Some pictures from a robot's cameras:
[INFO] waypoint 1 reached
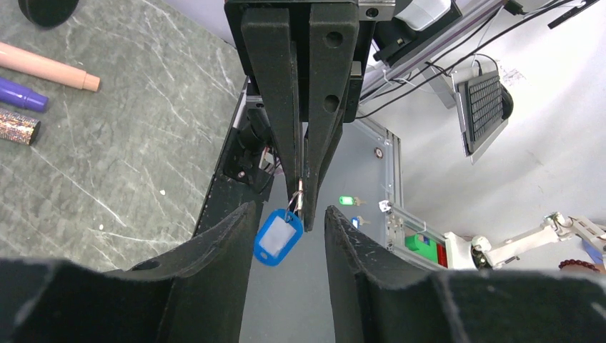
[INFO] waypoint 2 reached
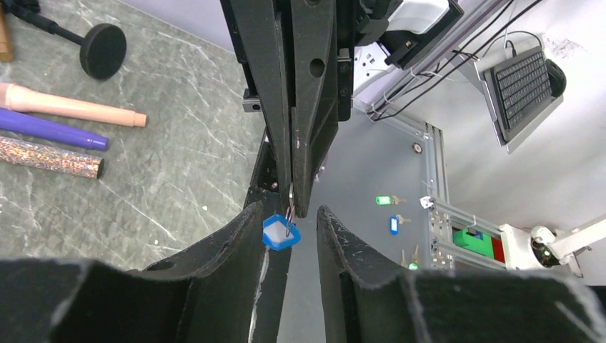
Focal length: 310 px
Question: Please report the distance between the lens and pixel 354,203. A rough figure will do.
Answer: 767 mm

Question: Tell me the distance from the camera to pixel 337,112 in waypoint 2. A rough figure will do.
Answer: 209 mm

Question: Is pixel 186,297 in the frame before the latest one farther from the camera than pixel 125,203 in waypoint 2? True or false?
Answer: false

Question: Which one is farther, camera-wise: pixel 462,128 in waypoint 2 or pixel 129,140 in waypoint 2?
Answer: pixel 462,128 in waypoint 2

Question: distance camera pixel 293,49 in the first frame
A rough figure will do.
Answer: 145 mm

